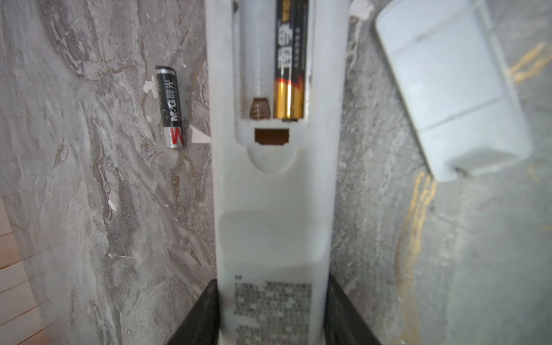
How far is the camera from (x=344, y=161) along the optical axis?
0.275ft

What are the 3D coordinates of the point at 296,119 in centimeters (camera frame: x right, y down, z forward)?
(0.9, -1.9, 6.7)

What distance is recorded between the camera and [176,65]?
113 millimetres

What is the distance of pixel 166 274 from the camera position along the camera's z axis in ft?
0.542

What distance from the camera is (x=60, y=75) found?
17.1 cm

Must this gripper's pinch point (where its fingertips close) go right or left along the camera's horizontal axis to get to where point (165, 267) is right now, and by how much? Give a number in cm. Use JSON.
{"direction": "left", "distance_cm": 8.8}

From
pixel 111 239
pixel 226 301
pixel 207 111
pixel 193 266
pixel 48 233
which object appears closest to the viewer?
pixel 226 301

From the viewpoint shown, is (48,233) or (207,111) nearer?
(207,111)

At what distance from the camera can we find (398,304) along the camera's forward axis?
0.087 metres

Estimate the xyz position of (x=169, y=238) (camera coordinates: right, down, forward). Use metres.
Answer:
(-0.078, 0.044, 0.151)

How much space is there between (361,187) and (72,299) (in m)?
0.441

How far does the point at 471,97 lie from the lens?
0.204 feet

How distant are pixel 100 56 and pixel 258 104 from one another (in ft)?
0.494

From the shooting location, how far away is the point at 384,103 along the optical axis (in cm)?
7.3

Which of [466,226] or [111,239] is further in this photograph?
[111,239]

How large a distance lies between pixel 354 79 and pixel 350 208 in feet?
0.166

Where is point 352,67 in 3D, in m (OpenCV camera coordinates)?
(0.032, -0.040, 0.075)

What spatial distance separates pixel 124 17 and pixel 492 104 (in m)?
0.188

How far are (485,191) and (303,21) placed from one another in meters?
0.082

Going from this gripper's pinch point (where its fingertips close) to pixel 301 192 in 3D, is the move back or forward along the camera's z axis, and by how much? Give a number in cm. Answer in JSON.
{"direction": "back", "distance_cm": 2.3}

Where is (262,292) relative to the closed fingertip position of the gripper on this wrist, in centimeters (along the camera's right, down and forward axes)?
(-0.2, -0.7, -1.4)

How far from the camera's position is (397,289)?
3.37 inches

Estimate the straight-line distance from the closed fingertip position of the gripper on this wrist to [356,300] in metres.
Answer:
0.044

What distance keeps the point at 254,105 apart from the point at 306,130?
0.80 inches

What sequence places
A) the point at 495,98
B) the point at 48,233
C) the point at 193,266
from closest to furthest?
1. the point at 495,98
2. the point at 193,266
3. the point at 48,233

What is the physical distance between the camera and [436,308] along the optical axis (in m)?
0.080

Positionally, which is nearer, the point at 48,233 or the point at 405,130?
the point at 405,130
